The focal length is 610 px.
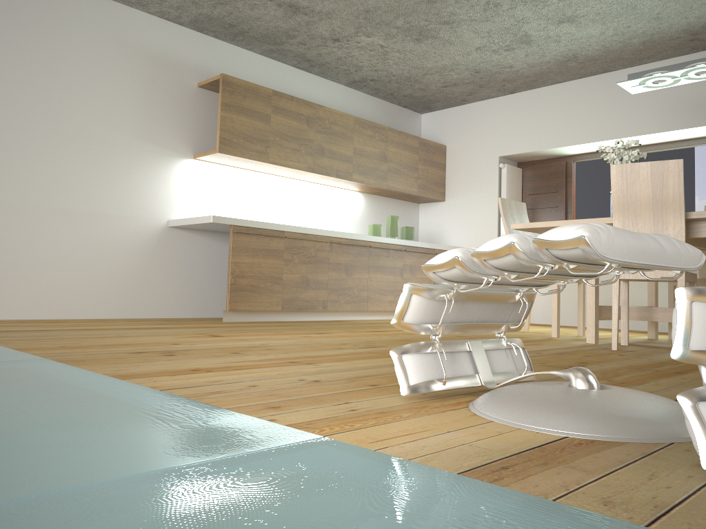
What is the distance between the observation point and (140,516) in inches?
28.6

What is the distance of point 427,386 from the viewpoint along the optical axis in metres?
1.55

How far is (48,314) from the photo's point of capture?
432cm

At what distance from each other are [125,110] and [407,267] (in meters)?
3.01

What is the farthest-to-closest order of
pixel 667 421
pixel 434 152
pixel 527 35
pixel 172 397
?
1. pixel 434 152
2. pixel 527 35
3. pixel 172 397
4. pixel 667 421

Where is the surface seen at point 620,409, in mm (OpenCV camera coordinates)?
(559, 341, 1277)

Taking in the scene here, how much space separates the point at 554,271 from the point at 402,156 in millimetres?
5187

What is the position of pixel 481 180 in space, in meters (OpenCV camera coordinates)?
(1.43, -0.73, 6.79)

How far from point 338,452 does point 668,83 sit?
400 cm

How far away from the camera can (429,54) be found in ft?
18.3

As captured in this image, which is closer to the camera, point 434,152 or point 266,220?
point 266,220

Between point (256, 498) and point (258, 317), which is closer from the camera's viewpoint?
point (256, 498)

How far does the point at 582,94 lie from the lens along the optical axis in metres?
6.05

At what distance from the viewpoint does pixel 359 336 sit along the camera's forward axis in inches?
145

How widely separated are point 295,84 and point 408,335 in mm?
3143

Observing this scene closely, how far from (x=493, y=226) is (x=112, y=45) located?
4.12 meters

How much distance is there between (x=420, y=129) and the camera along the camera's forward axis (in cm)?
743

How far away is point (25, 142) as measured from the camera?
425cm

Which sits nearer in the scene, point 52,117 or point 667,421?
point 667,421

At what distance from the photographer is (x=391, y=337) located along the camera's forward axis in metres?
3.72

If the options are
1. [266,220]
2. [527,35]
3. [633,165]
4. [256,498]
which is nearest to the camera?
[256,498]

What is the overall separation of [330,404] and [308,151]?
4341 millimetres

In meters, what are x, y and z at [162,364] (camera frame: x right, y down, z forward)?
(-0.65, 0.41, 2.10)
